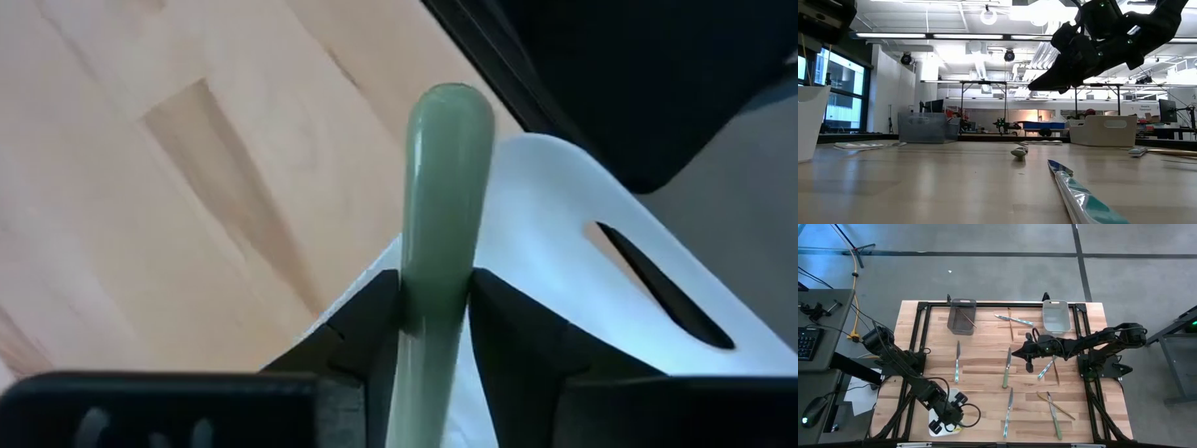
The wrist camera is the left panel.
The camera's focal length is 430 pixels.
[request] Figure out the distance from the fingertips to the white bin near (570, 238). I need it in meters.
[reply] 0.10
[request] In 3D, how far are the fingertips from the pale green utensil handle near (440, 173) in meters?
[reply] 0.04
